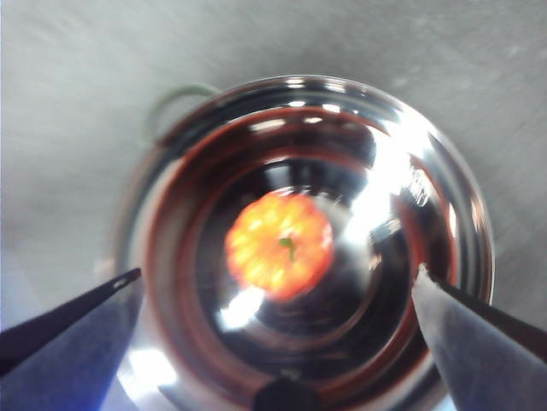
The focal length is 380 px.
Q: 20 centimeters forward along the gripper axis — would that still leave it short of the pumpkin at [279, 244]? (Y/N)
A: N
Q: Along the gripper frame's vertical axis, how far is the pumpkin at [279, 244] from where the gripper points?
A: 5.0 centimeters down
